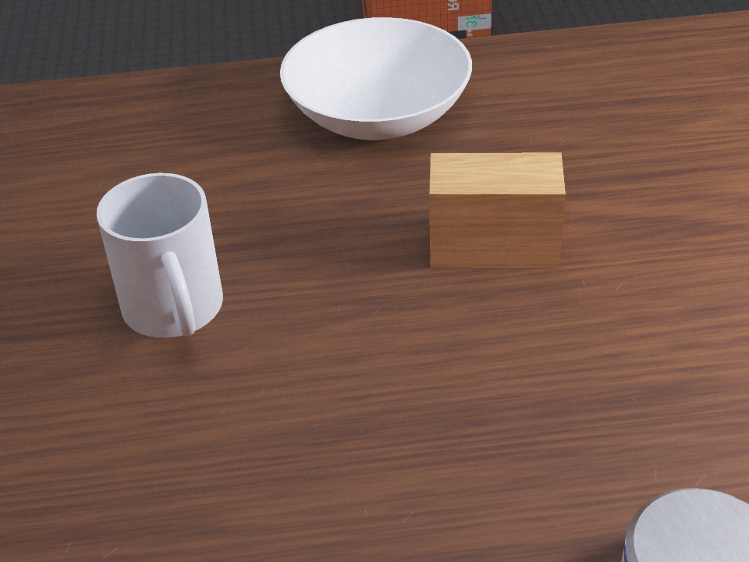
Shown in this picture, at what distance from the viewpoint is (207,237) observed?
31.44 inches

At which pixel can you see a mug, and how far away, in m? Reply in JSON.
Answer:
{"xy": [161, 257], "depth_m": 0.774}

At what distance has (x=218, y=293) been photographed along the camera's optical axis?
83.6 centimetres

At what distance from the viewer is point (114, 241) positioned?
0.774m

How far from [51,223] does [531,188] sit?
37.2cm

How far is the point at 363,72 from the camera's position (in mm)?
1043

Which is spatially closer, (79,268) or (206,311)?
(206,311)

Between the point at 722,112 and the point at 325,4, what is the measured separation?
1.951 metres

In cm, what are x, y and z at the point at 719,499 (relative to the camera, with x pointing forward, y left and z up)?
(66.0, -19.1, -12.1)

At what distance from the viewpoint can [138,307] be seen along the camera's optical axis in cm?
80.9

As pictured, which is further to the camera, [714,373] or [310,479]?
[714,373]

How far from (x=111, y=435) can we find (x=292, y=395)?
118mm

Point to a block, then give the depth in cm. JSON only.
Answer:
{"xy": [496, 210], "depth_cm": 82.6}

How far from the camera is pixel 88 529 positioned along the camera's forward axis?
2.317 ft

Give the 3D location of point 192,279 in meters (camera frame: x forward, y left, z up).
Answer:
(0.799, 0.122, 0.001)

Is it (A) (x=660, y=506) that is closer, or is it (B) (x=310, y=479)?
(A) (x=660, y=506)

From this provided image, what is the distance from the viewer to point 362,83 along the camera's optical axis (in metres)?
1.040

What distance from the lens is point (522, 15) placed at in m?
2.753

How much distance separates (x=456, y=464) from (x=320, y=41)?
1.468 feet
